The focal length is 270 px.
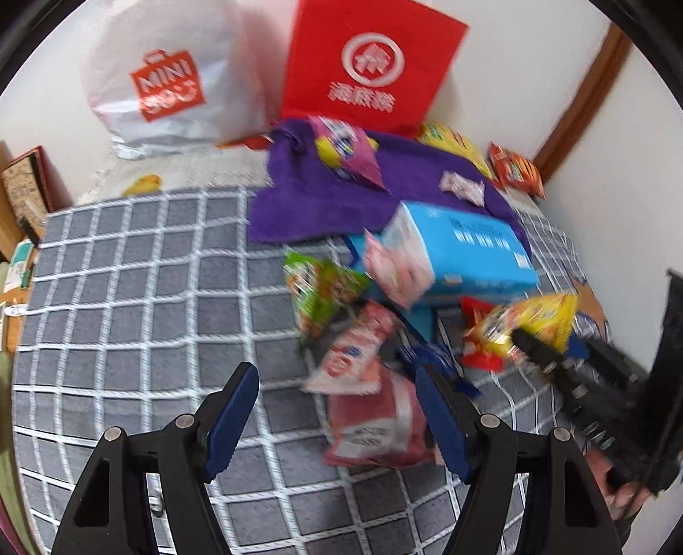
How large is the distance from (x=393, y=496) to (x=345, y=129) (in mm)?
345

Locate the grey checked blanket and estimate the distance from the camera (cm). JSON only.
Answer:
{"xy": [135, 299], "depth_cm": 17.6}

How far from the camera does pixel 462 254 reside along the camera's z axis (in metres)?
0.215

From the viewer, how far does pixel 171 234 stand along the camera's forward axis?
21.9cm

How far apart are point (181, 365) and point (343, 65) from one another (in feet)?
1.306

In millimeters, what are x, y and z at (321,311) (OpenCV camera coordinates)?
(-13, 22, 173)

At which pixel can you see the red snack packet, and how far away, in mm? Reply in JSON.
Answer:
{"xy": [377, 427], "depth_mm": 116}

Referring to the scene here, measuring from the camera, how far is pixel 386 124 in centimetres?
37.8

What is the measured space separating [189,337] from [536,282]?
1.086ft

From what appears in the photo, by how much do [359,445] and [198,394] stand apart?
0.112 metres

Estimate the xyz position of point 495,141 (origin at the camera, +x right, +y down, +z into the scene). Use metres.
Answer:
(0.385, -0.348, 0.538)

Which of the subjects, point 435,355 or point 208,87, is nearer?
point 435,355

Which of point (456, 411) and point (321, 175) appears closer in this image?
point (456, 411)

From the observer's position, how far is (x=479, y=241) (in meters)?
0.232

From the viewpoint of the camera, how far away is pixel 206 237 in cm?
22.6

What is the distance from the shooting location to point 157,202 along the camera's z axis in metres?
0.226

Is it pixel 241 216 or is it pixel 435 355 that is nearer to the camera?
pixel 435 355

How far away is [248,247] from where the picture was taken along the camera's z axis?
23.2 cm

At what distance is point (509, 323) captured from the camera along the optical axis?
0.514ft
